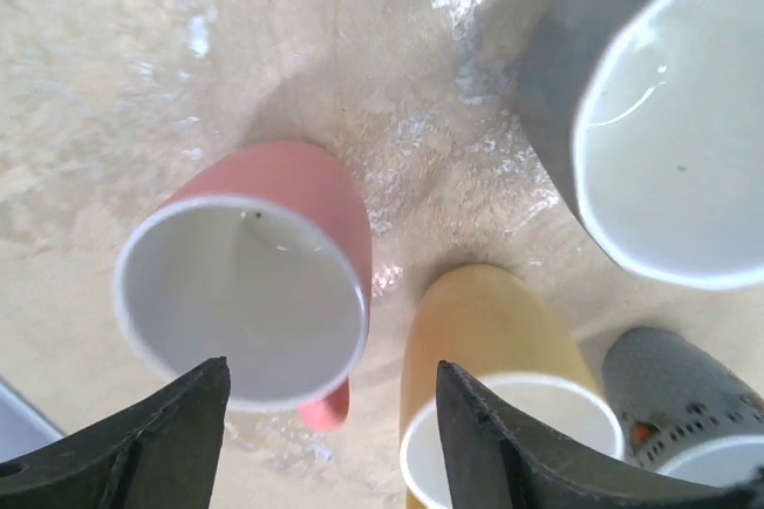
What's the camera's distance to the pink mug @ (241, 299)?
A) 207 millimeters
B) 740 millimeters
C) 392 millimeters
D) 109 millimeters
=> A
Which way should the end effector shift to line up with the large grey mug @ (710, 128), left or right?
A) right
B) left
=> A
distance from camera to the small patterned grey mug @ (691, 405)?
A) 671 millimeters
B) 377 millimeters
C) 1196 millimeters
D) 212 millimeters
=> D
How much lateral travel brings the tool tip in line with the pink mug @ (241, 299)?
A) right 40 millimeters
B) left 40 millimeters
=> B
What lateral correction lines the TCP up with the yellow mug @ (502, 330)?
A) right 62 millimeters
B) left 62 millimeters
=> A
